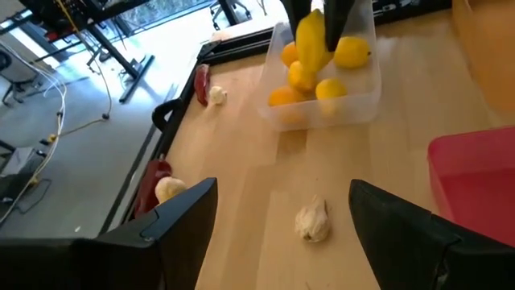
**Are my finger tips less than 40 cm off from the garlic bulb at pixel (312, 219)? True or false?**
true

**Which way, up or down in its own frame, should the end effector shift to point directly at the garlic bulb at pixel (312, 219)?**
down

